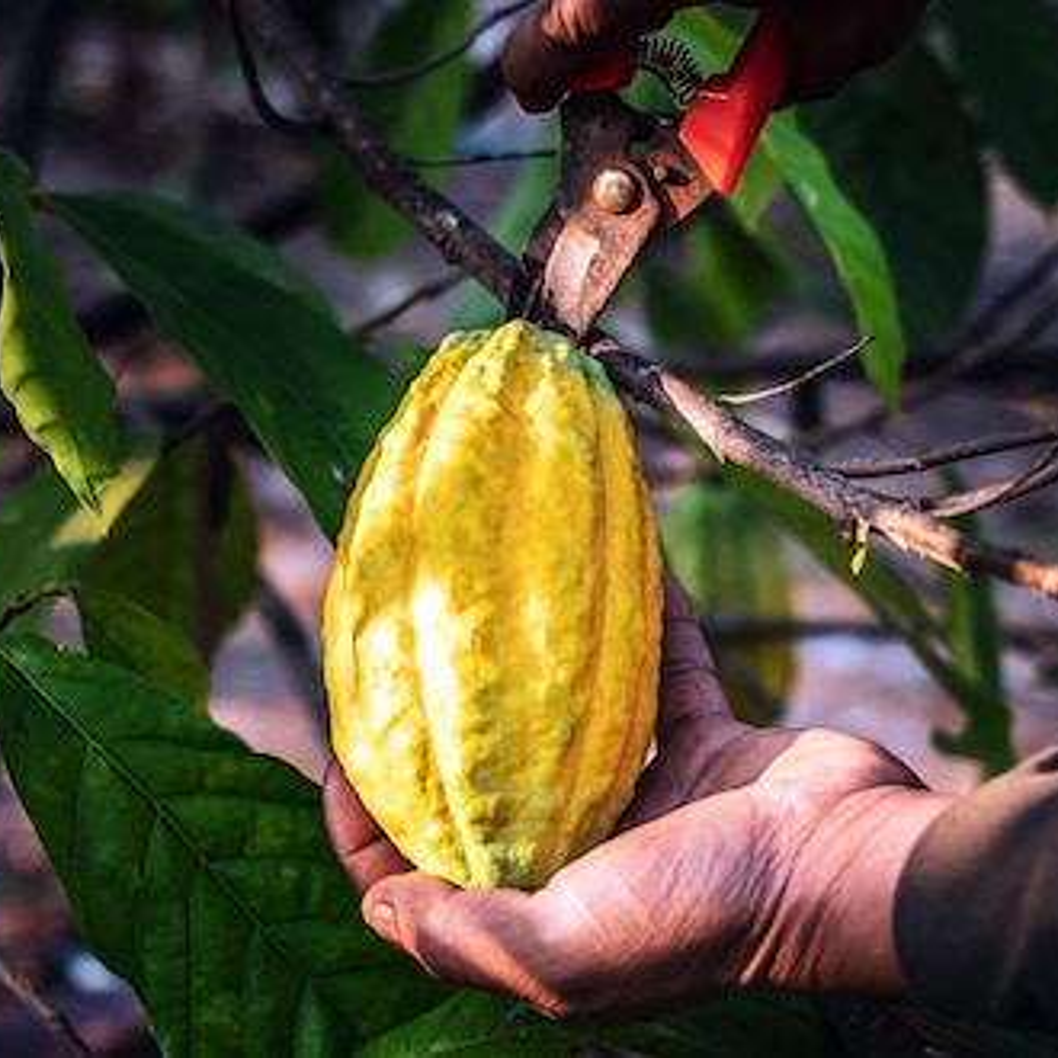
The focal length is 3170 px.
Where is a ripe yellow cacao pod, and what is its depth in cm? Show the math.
Position in the image: (498, 610)
Edges: (485, 886), (511, 322)
Apparent size = sqrt((511 - 485)^2 + (886 - 322)^2) = 565 px
True size ≈ 16.1 cm
Distance = focal length * true size / apparent size = 3170 * 16.1 / 565 = 90.3 cm
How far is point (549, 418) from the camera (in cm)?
90.3
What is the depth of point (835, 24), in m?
0.91
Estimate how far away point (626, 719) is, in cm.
90.2
